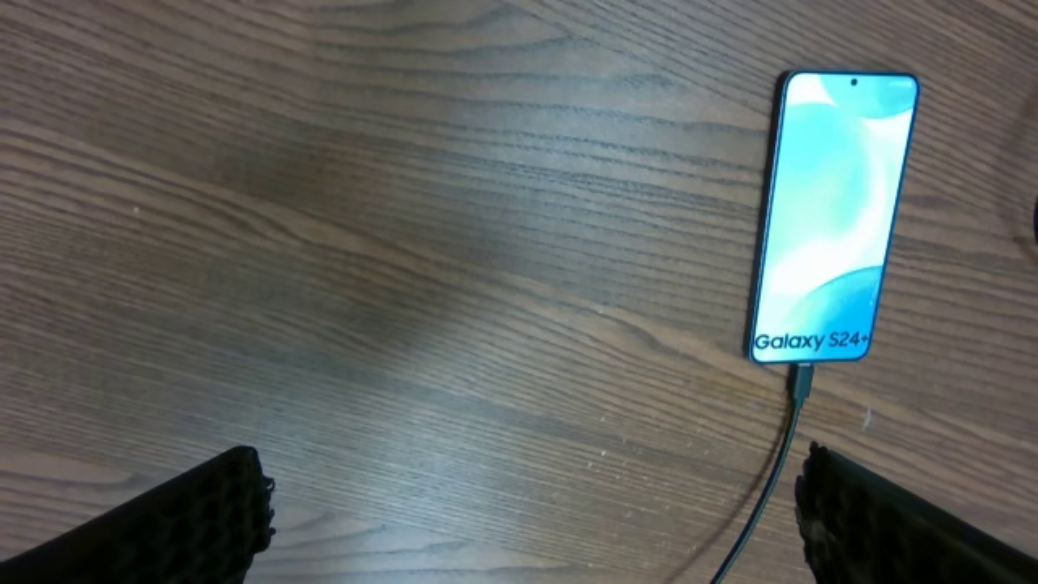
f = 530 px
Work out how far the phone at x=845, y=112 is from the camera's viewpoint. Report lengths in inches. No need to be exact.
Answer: The camera is separated from the phone at x=845, y=112 by 11 in.
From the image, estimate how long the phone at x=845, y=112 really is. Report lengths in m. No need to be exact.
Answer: The length of the phone at x=845, y=112 is about 0.16 m.
